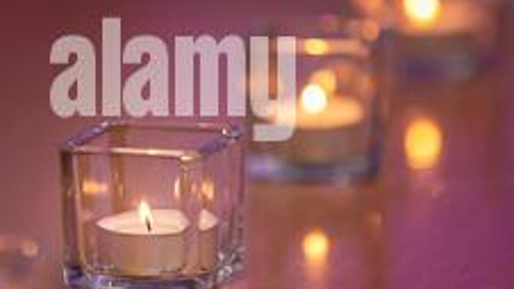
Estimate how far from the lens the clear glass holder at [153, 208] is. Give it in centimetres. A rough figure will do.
121 centimetres
